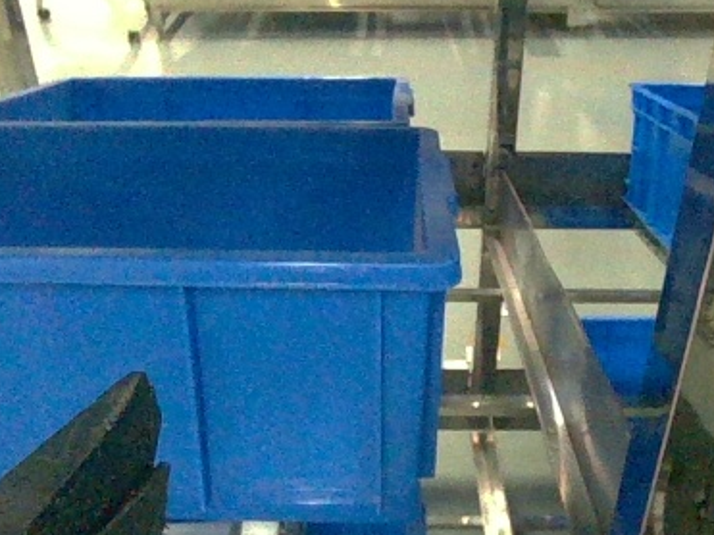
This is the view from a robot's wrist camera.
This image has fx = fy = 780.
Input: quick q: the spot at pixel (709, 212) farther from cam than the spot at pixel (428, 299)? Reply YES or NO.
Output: NO.
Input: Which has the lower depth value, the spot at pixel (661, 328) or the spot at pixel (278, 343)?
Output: The spot at pixel (661, 328).
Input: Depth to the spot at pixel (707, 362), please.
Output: Approx. 30.1 centimeters.
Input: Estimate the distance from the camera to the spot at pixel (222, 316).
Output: Approx. 40.8 centimeters.
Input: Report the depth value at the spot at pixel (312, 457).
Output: Approx. 44.1 centimeters.
